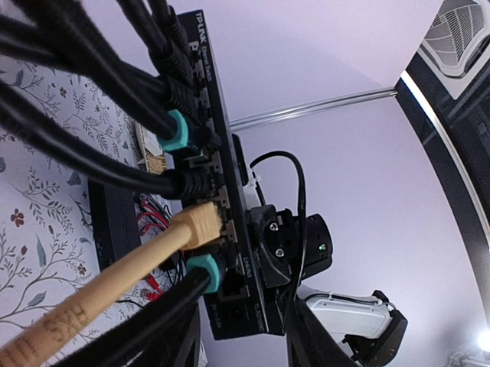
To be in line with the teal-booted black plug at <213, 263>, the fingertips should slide 0.4in left.
